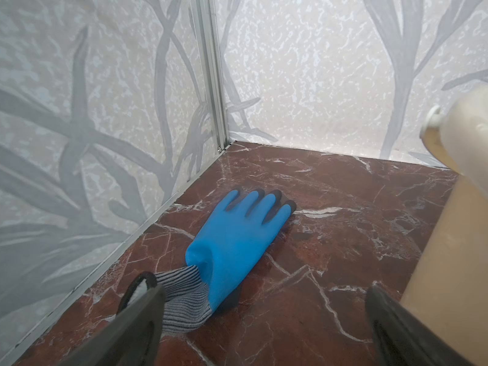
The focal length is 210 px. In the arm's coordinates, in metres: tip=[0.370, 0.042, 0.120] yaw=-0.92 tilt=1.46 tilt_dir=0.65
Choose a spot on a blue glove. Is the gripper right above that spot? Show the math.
Blue glove: pixel (238, 231)
Spot straight below the gripper: below the image
Offset right in the image ≈ -0.030 m
Offset up in the image ≈ 0.113 m
Image right, in the arm's axes = (cos(yaw), sin(yaw)) = (cos(-0.92), sin(-0.92)) = (0.606, -0.796)
Image up, in the arm's axes = (-sin(yaw), cos(yaw)) = (0.796, 0.606)
Move = offset right · image right + offset up · image up = -0.030 · (0.606, -0.796) + 0.113 · (0.796, 0.606) = (0.072, 0.092) m
Target = tip + move = (0.370, 0.042) + (0.072, 0.092) = (0.442, 0.134) m
Distance to move = √(0.072² + 0.092²) = 0.117 m
Lined up (within 0.02 m)? 0.117 ≥ 0.02, so no
